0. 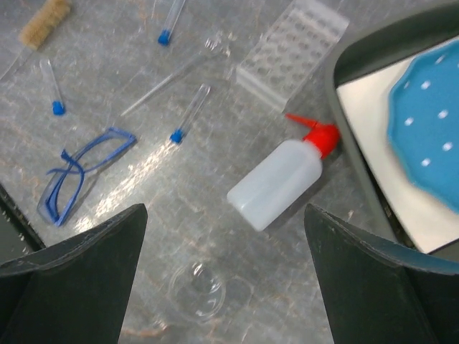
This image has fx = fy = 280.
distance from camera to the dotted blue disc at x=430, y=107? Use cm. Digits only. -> 30.9
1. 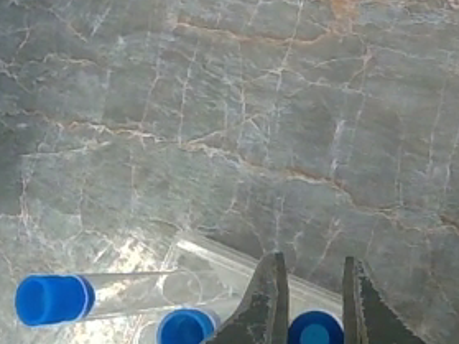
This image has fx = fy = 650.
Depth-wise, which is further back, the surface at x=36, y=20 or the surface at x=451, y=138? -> surface at x=36, y=20
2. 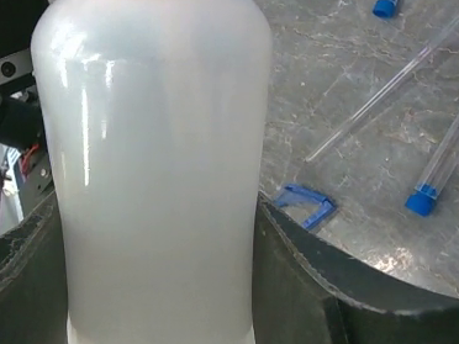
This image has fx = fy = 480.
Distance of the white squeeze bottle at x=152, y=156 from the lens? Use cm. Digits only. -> 9.9
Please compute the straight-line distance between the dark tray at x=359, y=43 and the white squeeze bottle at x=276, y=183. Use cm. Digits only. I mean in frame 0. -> 18.5
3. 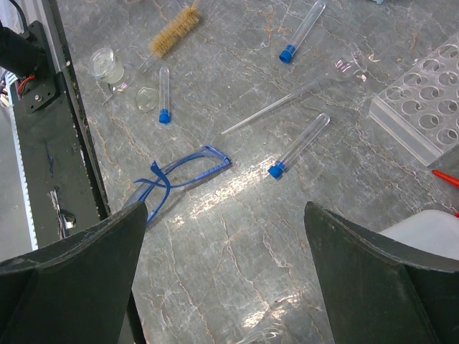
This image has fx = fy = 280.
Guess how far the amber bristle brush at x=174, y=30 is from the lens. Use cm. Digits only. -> 39.2
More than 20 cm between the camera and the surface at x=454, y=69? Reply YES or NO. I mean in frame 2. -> YES
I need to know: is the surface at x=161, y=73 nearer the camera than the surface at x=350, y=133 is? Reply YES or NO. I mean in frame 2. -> YES
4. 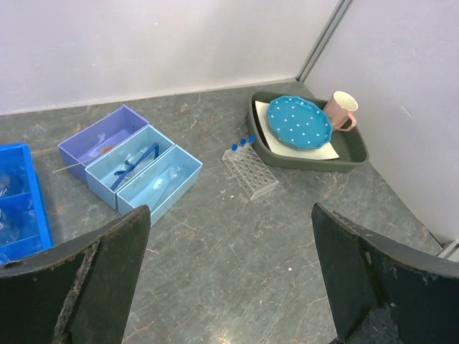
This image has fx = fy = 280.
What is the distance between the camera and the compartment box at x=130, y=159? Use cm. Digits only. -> 62.1
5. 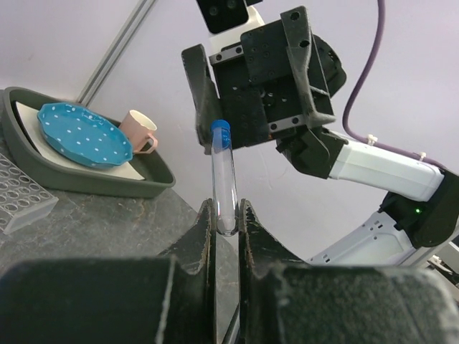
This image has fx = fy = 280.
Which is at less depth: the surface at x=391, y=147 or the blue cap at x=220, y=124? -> blue cap at x=220, y=124
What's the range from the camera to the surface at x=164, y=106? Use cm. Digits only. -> 83.4
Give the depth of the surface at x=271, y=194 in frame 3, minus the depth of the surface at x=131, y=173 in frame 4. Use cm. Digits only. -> -29.7
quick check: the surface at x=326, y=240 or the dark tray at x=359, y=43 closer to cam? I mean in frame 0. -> surface at x=326, y=240
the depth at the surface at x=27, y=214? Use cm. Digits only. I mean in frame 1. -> 26.8
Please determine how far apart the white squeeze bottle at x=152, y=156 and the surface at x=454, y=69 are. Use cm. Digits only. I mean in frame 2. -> 26.8
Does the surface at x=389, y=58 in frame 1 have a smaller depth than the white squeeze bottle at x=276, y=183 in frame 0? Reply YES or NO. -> YES
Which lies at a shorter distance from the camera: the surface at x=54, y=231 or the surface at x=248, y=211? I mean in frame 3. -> surface at x=248, y=211
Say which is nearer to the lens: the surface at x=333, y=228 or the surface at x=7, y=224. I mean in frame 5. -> surface at x=7, y=224
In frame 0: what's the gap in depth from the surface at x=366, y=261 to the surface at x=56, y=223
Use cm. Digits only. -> 27.5
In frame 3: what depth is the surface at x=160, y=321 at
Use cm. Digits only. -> 31.7
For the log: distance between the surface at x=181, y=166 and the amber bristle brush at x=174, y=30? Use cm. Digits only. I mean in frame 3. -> 19.7
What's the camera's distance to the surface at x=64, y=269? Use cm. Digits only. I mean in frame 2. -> 8.4
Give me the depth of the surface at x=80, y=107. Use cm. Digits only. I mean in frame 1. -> 27.2
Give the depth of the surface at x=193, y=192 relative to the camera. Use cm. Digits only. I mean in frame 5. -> 84.8
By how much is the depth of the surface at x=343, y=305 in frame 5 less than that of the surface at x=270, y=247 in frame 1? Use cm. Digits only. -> 21.5
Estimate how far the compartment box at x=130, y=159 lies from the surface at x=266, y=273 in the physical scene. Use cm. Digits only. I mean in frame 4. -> 38.0
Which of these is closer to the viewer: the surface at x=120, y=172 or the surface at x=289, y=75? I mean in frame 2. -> surface at x=120, y=172
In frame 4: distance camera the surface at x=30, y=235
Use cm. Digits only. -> 48.4
